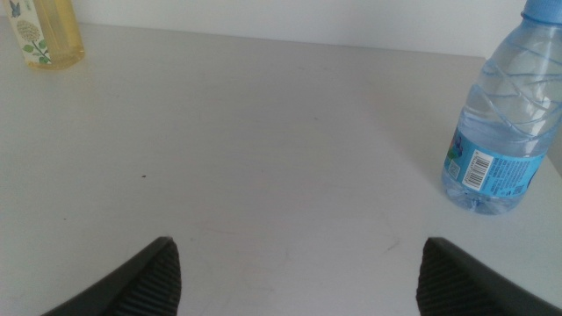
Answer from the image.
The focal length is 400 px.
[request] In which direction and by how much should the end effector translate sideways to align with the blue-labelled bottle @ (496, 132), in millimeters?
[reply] 146 mm to the right
